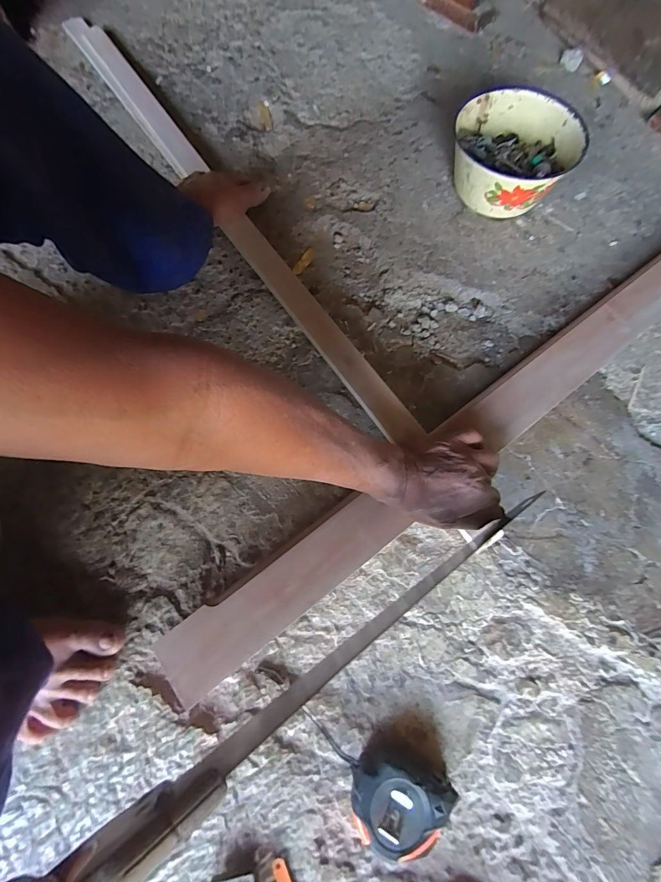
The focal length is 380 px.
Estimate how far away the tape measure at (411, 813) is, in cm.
35.6
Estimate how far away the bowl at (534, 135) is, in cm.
58.0
